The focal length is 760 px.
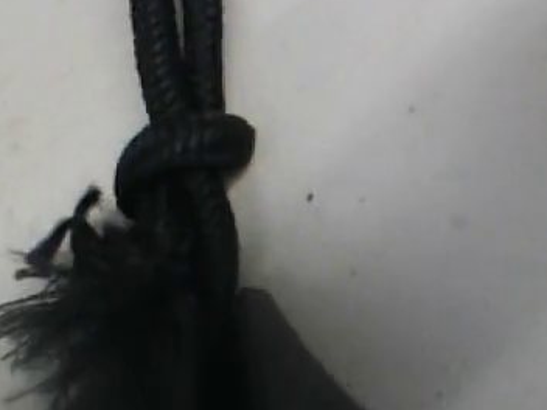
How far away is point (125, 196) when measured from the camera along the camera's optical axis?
0.12 metres

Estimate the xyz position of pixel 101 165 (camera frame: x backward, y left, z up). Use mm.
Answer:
(-134, 30, 7)

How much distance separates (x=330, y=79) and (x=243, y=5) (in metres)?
0.02

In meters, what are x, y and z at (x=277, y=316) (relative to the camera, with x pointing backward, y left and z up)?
(-0.120, -0.001, -0.017)

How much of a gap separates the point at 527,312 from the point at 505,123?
0.101ft

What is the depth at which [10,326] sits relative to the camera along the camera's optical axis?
0.431ft

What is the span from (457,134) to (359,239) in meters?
0.02

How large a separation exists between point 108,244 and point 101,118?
0.02 meters

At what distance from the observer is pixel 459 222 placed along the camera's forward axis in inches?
5.05

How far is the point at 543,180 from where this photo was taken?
128 mm

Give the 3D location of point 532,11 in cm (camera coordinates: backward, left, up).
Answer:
(-13.1, -4.3, 3.2)

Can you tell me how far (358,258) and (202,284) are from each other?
0.03 meters

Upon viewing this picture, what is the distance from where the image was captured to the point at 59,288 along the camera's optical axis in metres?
0.13

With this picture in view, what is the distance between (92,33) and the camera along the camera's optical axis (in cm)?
13.8

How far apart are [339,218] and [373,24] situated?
0.03 m

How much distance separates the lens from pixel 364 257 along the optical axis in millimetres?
129

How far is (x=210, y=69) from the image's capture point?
0.413 feet

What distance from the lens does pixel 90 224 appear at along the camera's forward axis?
0.427 feet
